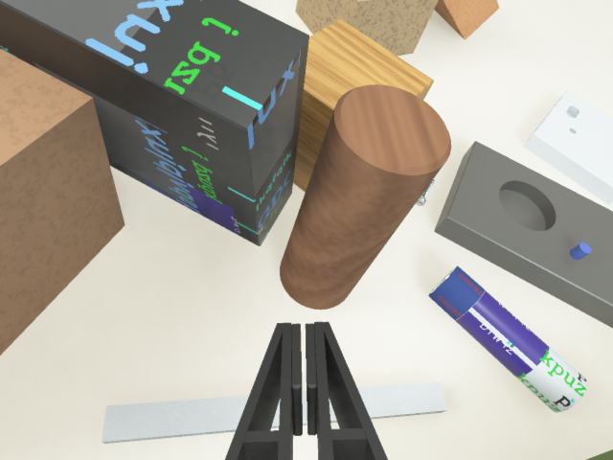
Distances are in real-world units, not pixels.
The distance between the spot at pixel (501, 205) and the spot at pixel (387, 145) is 13.2 centimetres.
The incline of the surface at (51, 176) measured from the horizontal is 90°.
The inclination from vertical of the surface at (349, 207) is 0°.
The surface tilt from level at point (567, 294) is 90°.
